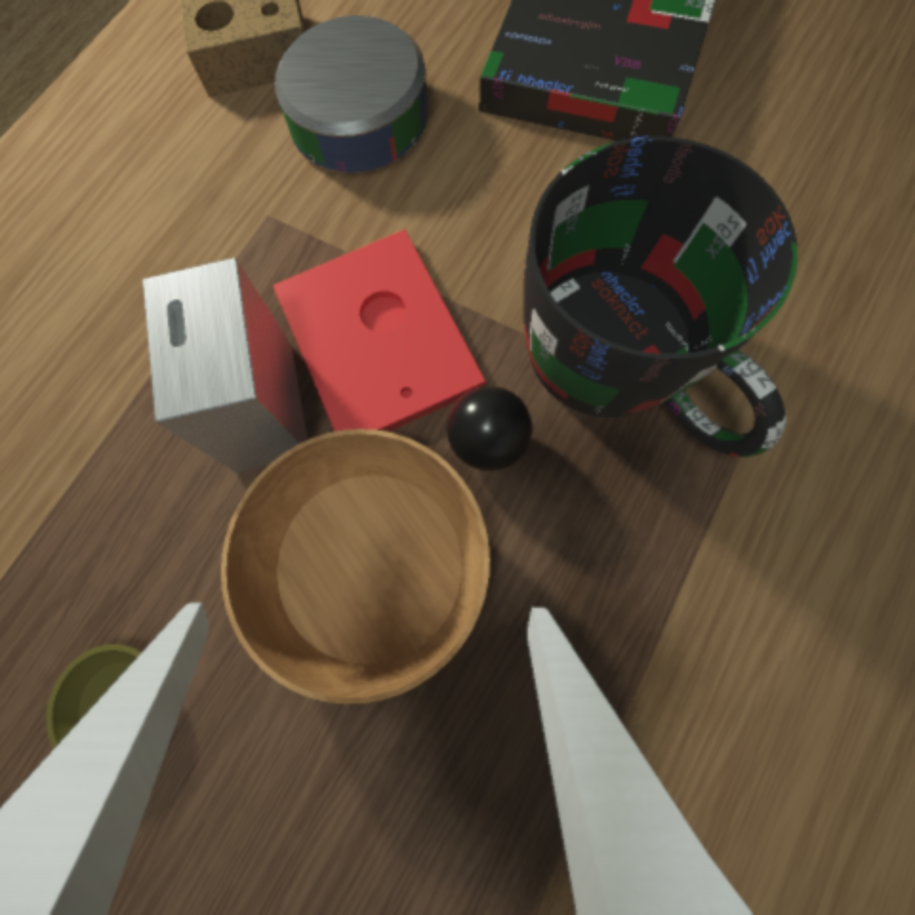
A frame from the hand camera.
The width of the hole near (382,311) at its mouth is 2.5 cm.
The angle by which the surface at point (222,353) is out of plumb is 90 degrees.
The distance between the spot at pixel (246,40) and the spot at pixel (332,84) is 7.2 cm.
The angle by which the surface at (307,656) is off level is 69 degrees.
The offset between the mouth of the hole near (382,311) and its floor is 0.6 cm.
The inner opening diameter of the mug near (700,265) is 9.3 cm.
